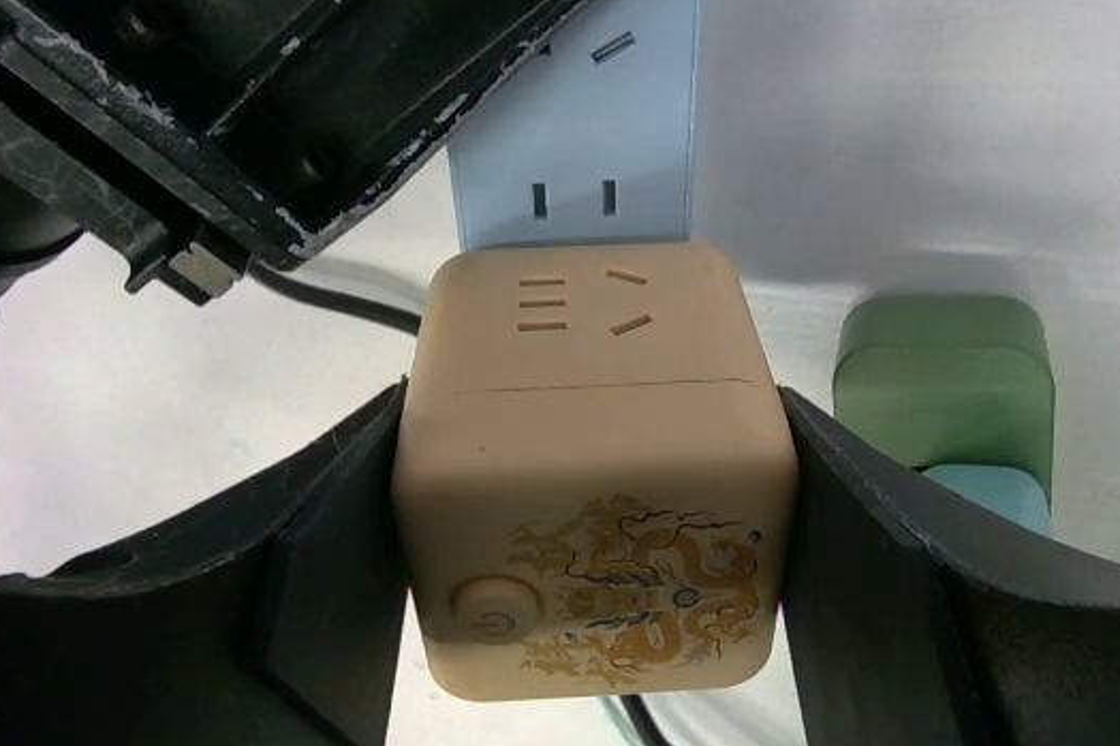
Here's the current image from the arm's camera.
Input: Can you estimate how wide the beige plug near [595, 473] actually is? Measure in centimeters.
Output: 5.3 centimeters
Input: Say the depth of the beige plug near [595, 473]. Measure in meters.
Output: 0.109 meters
